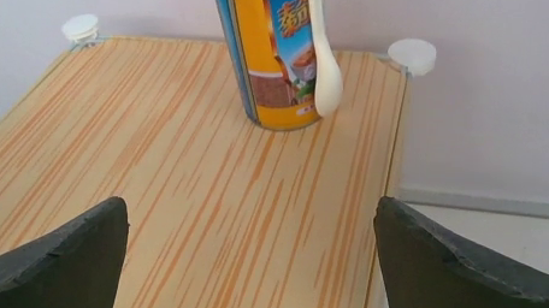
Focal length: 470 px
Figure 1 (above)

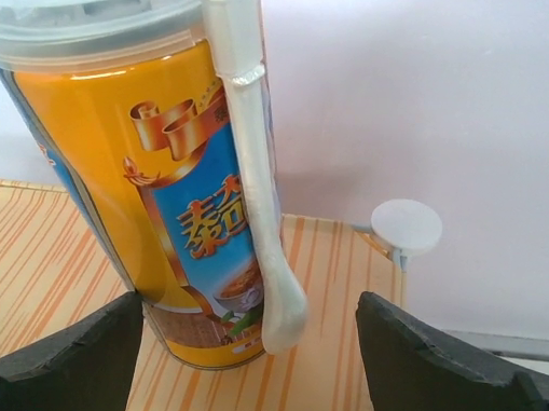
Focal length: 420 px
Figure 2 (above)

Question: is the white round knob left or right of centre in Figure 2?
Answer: right

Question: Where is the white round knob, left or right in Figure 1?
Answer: right

